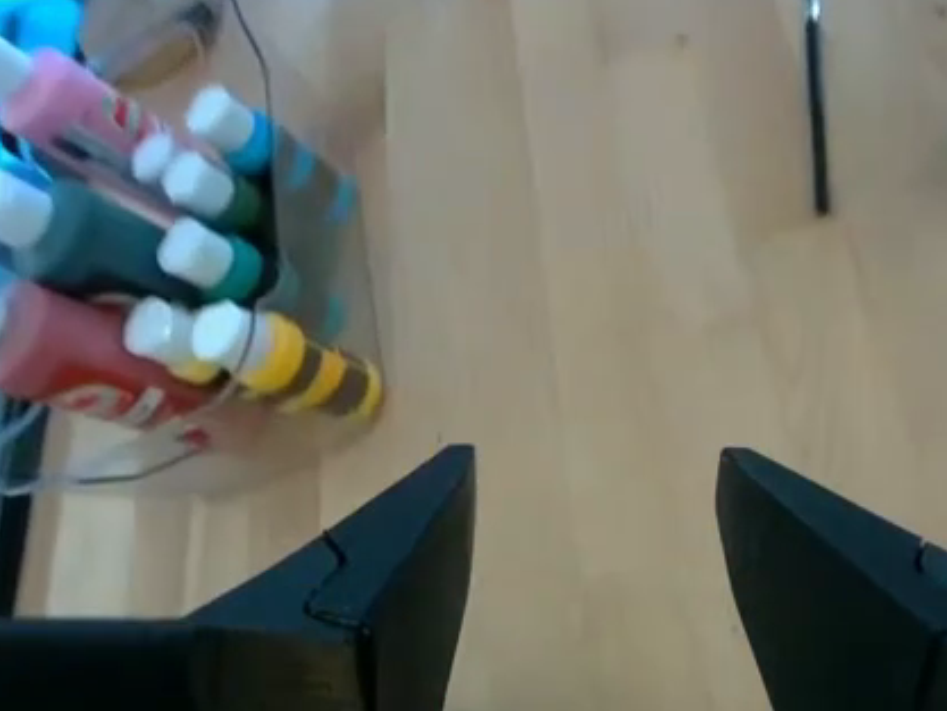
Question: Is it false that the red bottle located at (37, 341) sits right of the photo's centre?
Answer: Yes

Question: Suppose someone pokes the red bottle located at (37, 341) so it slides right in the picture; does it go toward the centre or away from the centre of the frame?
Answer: Toward the centre

